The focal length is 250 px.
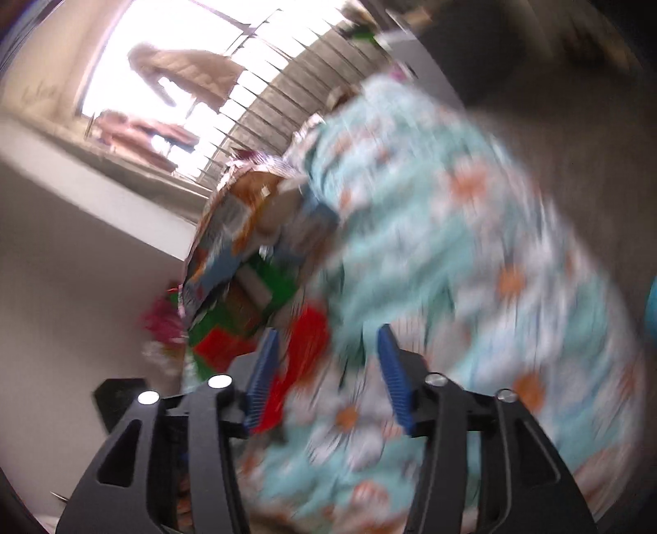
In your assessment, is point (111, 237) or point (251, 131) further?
point (251, 131)

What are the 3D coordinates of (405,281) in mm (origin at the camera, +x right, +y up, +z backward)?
(51, -7, -156)

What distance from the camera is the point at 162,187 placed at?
3.908 ft

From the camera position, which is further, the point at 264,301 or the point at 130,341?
the point at 130,341

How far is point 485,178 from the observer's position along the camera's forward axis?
0.138m

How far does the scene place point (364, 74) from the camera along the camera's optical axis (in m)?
1.714

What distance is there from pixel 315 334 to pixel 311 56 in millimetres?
2296

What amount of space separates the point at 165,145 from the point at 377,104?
6.974 ft

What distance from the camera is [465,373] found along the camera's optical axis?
105mm

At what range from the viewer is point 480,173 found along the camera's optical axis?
142 mm

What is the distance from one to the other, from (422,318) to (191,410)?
124 millimetres

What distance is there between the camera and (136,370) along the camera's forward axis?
3.435 feet

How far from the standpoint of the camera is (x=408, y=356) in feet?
0.295

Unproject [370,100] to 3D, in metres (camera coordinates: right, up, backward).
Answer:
(0.066, 0.253, -0.309)

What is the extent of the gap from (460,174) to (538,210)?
0.065 m

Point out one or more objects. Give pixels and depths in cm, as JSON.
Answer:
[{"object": "red wrapper", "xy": [306, 349], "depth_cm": 19.4}]

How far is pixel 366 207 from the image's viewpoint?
21.4 centimetres

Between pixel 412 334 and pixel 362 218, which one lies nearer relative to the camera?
pixel 412 334
